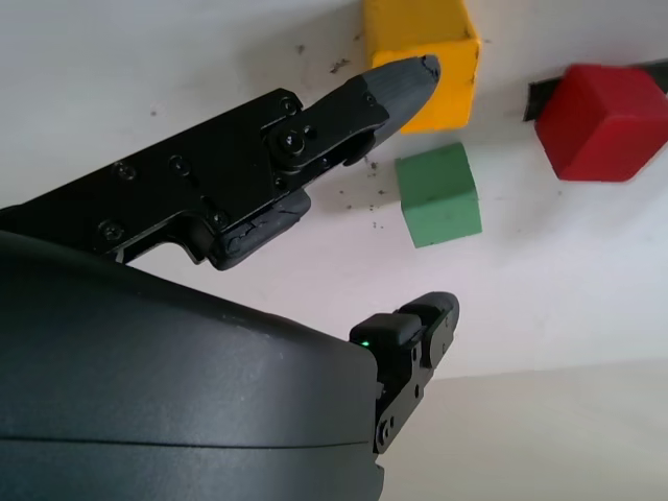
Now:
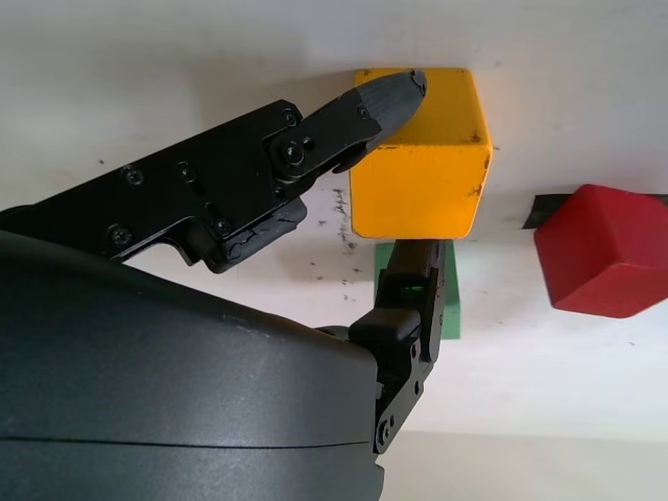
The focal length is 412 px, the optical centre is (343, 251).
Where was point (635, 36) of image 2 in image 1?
out of view
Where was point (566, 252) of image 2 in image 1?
[564, 128]
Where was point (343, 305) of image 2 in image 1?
[373, 234]
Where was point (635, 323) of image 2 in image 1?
[646, 211]
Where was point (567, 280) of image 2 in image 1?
[567, 150]
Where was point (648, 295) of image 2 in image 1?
[642, 149]
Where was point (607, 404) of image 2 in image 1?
[638, 314]
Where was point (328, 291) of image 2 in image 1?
[358, 220]
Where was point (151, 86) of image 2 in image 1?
[192, 31]
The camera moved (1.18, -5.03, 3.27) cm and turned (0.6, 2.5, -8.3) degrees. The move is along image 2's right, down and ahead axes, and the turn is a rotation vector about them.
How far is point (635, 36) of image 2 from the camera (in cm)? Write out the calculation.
Same point in image 1: out of view, so can't triangulate
Depth by eye ≈ 14.5 cm
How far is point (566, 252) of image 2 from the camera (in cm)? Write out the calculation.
Same point in image 1: (564, 128)
Lens distortion: small
Without the rotation = (564, 128) rotated by (-0.6, -2.5, 8.3) degrees = (555, 166)
Shift in y = 166 − 252 = -86 px
Pixels from centre = 166 − 251 = -85 px
Depth = (focal length × move down − pixels from centre × move ahead) / shift = (412 × (-5.03) − (-85) × 3.27) / (-86) = (-2072.36 − (-277.95)) / (-86) = -1794.41 / (-86) = 20.9 cm
